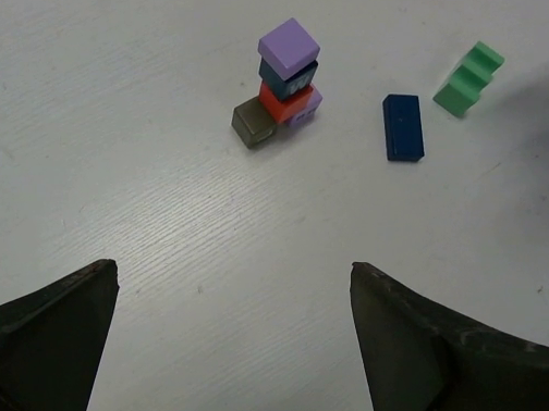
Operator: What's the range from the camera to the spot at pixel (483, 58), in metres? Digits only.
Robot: 0.413
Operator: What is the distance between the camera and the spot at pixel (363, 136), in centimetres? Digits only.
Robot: 40.1
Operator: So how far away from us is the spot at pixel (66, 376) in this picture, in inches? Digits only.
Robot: 4.1
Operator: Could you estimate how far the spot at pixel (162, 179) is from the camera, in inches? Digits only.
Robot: 14.1
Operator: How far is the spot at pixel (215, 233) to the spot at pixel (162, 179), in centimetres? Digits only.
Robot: 6.4
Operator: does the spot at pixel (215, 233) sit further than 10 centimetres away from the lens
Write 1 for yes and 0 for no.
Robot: 1
